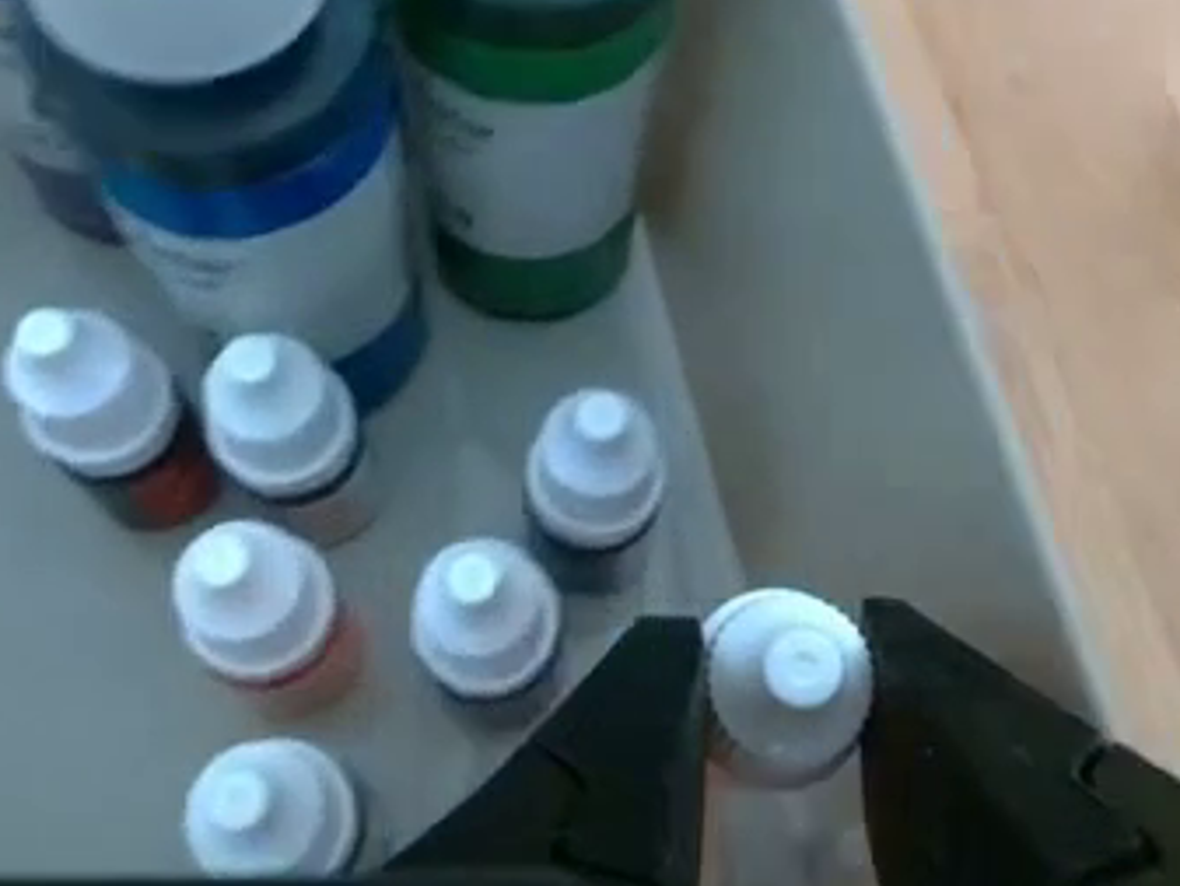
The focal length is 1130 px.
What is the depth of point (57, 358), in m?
0.134
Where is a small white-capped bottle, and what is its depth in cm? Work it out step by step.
Position in the image: (285, 432)
Endpoints: (246, 486), (345, 387)
Span in the image = √((345 - 246)² + (486 - 387)²) = 140 px
True span ≈ 1.7 cm
Distance from the camera = focal length × true span / span in the image = 1130 × 1.7 / 140 = 13.7 cm
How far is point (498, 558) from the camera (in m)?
0.138
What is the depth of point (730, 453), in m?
0.175
